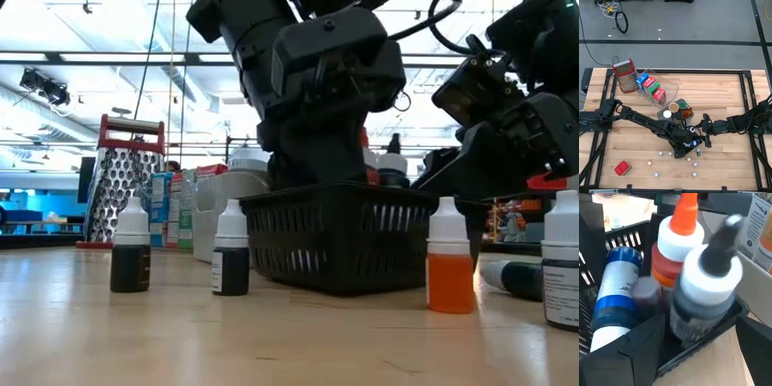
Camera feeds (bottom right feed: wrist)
* **the blue food-colour bottle at (616, 294) L/R:** left
